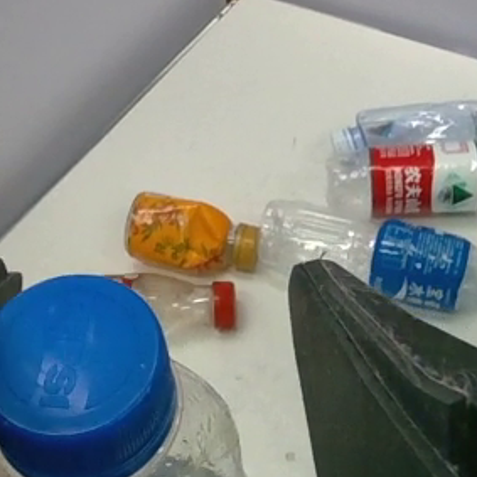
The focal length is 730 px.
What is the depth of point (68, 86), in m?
0.80
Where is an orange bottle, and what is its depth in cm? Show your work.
Position in the image: (184, 236)
Edge pixels: (127, 224), (256, 249)
Span in the image = sqrt((256 - 127)^2 + (249 - 224)^2) = 131 px
Real span ≈ 11.6 cm
Distance = focal length * real span / span in the image = 730 * 11.6 / 131 = 64.6 cm
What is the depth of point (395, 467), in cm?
8.4
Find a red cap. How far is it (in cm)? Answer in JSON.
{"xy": [223, 290], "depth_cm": 61.2}
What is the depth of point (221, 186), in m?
0.74
